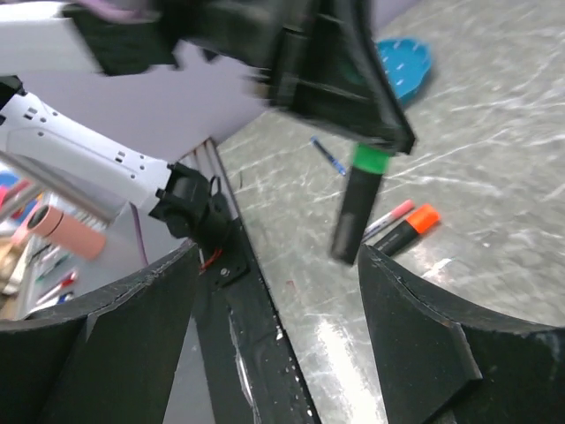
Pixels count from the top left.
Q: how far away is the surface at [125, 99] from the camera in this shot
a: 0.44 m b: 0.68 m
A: b
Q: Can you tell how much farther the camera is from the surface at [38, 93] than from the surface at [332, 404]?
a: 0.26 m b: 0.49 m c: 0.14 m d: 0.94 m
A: a
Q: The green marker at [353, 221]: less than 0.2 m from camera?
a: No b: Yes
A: a
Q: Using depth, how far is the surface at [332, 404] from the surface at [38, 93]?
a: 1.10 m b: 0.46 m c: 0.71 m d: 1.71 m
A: c
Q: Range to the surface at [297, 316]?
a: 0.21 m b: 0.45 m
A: b
